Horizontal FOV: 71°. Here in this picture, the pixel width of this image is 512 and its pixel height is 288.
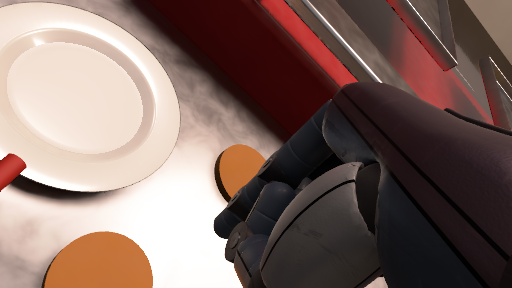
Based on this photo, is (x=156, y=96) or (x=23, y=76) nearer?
(x=23, y=76)

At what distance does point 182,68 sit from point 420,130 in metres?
0.554

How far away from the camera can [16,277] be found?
1.106 feet

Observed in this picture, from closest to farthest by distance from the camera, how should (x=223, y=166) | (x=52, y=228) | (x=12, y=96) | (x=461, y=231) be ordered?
(x=461, y=231)
(x=52, y=228)
(x=12, y=96)
(x=223, y=166)

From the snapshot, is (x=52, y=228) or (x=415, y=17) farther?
(x=415, y=17)

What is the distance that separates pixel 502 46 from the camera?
289.0 centimetres

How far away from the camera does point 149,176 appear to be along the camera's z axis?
0.470 m

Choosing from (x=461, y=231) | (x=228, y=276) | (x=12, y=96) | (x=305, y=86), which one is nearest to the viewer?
(x=461, y=231)

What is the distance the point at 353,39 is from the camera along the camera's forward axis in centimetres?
59.4

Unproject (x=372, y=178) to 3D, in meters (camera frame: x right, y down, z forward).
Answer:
(0.025, 0.007, 0.076)

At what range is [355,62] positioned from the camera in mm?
580

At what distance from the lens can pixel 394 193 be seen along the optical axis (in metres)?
0.066

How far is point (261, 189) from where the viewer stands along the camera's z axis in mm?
136

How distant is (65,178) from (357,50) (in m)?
0.459

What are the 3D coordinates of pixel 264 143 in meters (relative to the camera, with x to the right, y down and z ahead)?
(0.015, -0.001, 0.644)

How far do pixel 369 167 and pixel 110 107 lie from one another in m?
0.448

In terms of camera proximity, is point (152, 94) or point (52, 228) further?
point (152, 94)

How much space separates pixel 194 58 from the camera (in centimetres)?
62.0

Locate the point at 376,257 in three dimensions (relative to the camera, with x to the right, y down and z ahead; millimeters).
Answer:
(25, 23, 74)

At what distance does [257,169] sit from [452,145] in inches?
20.57

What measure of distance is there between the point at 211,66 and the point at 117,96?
20.3cm

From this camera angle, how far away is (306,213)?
0.080m

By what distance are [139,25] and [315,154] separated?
0.526 meters
